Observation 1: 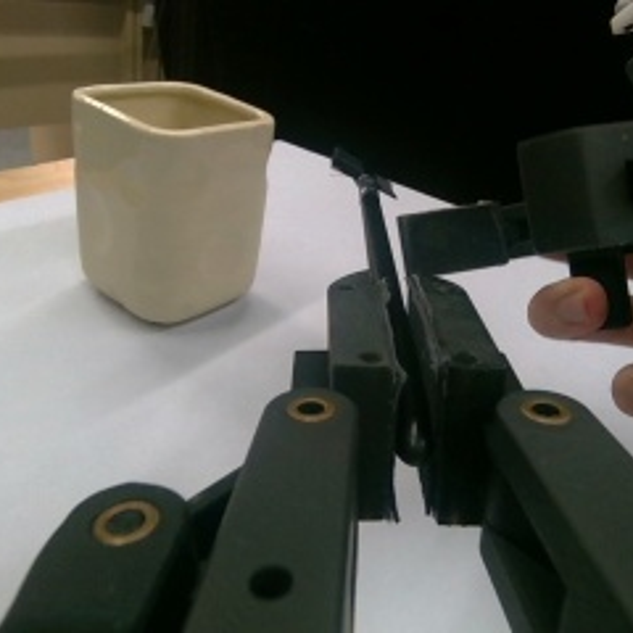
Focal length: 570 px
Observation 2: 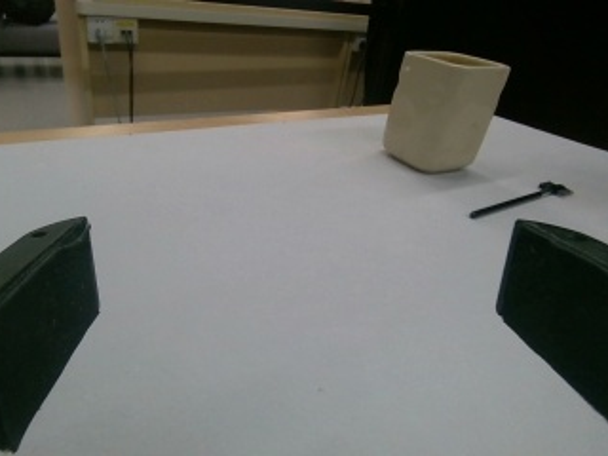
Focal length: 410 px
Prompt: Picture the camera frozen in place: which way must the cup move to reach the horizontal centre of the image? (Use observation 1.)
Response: right

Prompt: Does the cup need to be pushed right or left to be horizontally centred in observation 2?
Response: left

